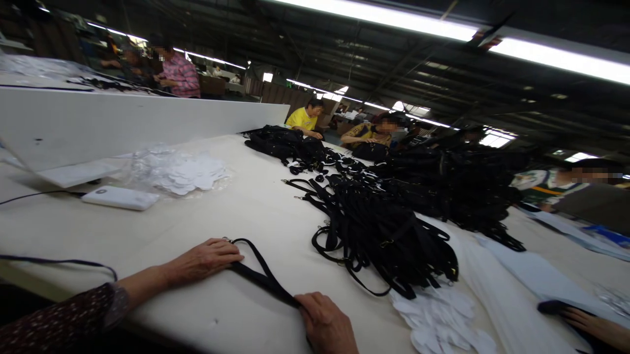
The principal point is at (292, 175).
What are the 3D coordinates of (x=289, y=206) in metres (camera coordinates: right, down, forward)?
(-0.011, 0.161, 0.625)

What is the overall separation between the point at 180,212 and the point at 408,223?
72.3 cm

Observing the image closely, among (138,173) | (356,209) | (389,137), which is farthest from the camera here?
(389,137)

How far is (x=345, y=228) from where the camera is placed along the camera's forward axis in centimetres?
54.3

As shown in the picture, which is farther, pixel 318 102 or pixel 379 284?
pixel 318 102

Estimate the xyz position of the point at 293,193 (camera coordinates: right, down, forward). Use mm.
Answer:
(4, 103, 722)

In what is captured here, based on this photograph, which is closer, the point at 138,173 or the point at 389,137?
the point at 138,173

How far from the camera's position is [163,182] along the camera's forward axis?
0.52 meters

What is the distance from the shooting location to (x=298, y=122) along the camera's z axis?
5.876ft

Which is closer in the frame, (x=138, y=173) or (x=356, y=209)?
(x=138, y=173)

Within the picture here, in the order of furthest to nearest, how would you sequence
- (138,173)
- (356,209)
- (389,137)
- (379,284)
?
1. (389,137)
2. (356,209)
3. (138,173)
4. (379,284)

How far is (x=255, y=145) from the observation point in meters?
1.03

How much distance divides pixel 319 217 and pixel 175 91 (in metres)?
2.57

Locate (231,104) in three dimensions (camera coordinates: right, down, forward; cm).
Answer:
(-32.1, -50.6, 82.7)

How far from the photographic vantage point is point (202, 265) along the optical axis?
0.33 m

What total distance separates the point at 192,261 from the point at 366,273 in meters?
0.46

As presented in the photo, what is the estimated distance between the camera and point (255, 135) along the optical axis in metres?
1.06

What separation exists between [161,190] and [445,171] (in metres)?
1.31

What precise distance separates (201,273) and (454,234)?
1054mm

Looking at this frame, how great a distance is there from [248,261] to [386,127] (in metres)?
1.75

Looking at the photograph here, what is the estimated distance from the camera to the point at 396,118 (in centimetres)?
137.8

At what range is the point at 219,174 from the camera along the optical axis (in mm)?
674

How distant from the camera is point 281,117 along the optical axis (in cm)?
156.4
